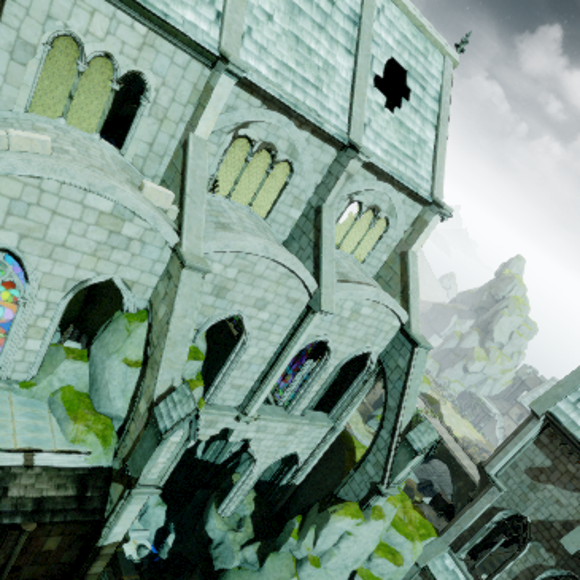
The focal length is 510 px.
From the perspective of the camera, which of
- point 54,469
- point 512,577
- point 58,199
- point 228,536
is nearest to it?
point 58,199

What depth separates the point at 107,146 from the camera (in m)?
17.5

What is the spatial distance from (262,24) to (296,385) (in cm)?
1745

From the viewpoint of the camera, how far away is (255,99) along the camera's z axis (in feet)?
61.9

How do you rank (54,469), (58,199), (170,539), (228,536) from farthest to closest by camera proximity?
(170,539)
(228,536)
(54,469)
(58,199)

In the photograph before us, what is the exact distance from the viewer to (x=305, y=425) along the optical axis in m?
24.2

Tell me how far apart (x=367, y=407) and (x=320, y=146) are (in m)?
46.8

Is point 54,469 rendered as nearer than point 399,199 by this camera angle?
Yes

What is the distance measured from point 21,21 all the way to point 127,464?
12291 mm

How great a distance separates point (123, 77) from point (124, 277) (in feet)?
19.2

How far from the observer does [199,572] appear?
27150mm

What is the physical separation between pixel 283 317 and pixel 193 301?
5071 millimetres

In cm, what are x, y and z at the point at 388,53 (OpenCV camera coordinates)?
(435, -983, 2341)

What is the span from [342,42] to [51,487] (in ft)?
62.6

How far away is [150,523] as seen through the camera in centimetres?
3319

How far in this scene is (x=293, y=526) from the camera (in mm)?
23225

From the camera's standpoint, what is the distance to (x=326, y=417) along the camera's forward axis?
1000 inches

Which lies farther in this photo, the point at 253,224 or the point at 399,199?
the point at 399,199

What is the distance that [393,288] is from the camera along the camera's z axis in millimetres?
24780

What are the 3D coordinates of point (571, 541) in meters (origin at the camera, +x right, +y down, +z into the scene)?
(12.13, 10.78, 19.50)

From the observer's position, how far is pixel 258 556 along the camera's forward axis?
78.1ft

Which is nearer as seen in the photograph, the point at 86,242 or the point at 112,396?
the point at 86,242

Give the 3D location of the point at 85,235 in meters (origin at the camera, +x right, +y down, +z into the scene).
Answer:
(-5.66, -1.35, 15.23)
